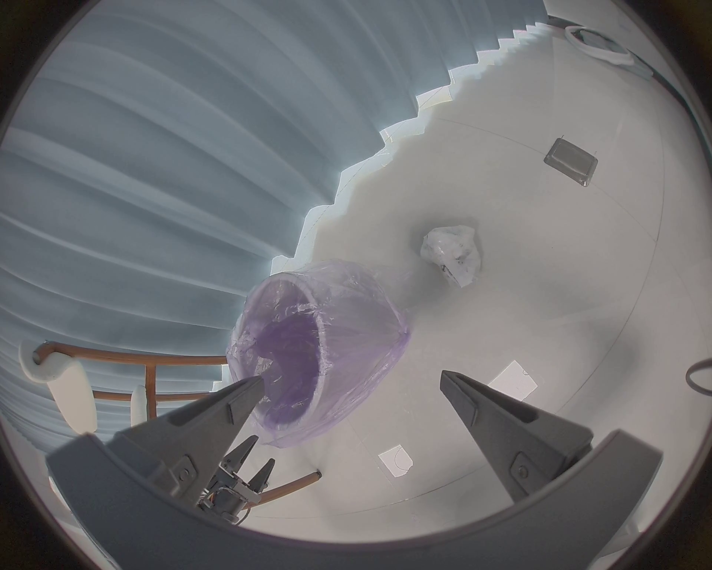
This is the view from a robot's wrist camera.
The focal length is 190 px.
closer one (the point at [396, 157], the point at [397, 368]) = The point at [397, 368].
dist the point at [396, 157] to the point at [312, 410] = 63 centimetres.
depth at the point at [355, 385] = 23 centimetres.
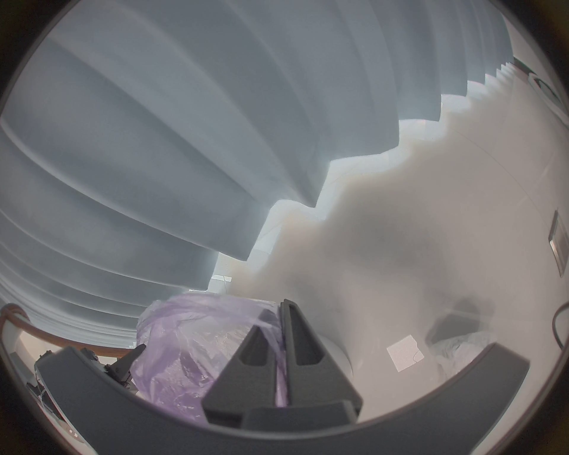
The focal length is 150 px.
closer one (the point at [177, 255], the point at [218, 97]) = The point at [218, 97].
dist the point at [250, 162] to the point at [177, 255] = 30 centimetres.
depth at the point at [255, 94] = 15 centimetres.
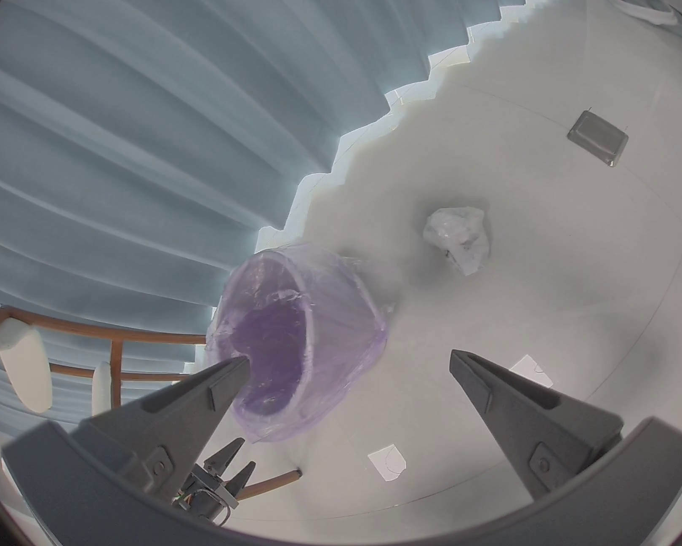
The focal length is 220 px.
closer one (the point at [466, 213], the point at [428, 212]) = The point at [466, 213].
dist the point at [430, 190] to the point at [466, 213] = 13 centimetres.
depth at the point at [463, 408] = 30 centimetres.
